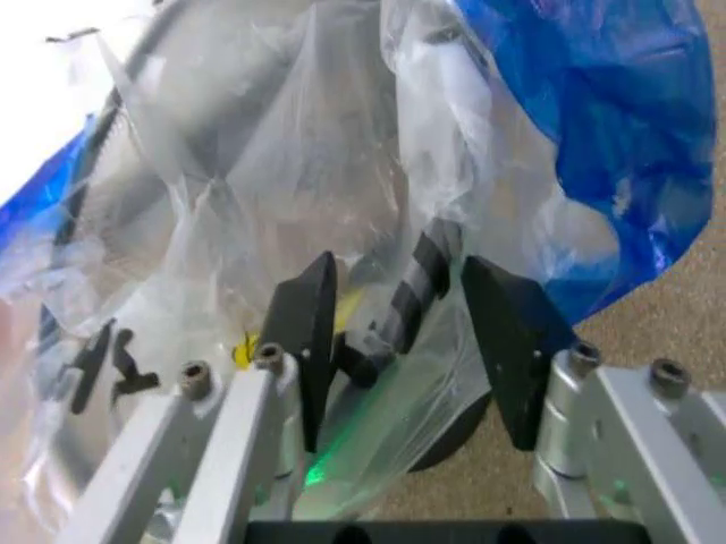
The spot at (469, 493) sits 0.321 m from the camera.
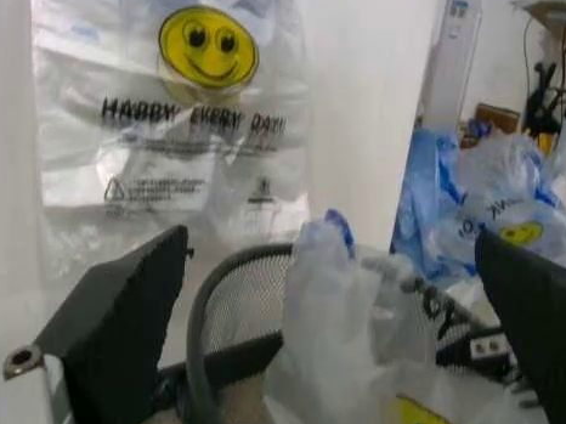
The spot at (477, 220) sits 0.925 m from the camera.
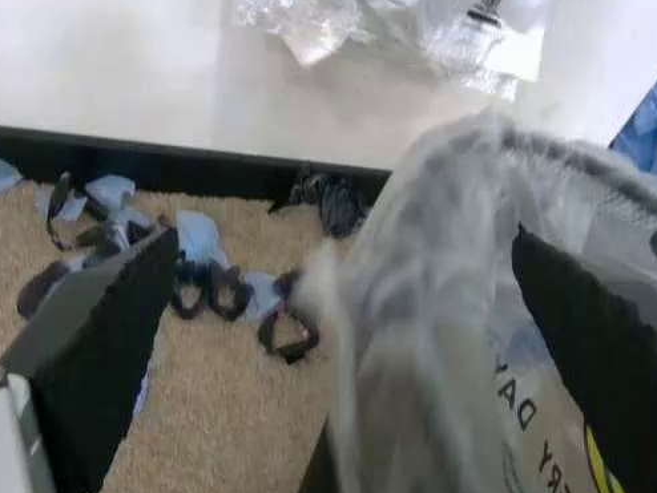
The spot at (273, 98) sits 0.479 m from the camera.
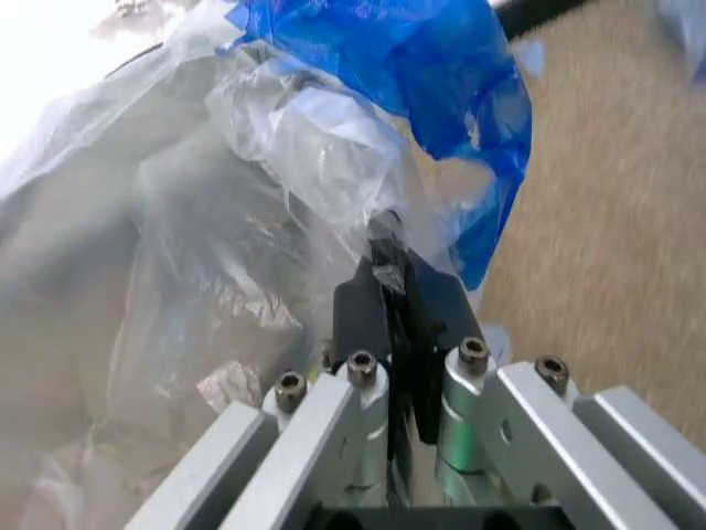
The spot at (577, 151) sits 0.417 m from the camera.
